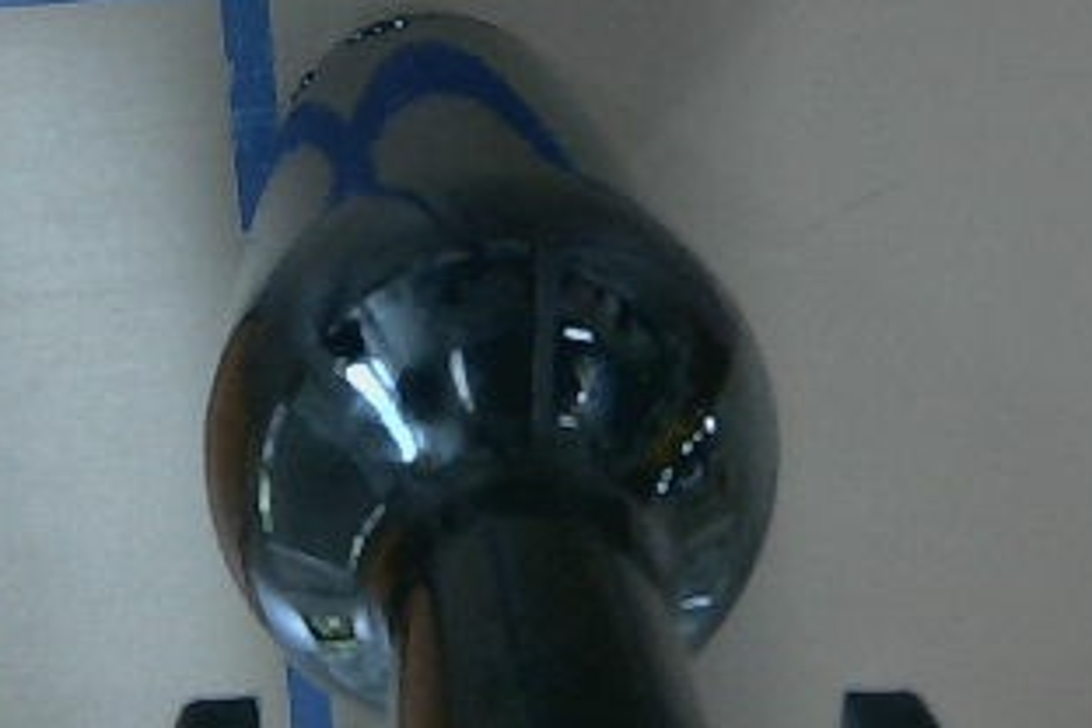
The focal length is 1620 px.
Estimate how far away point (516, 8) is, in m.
0.340
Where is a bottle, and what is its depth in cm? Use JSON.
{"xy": [495, 449], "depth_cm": 17.7}
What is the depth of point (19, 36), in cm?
33.6
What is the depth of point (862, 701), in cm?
15.3
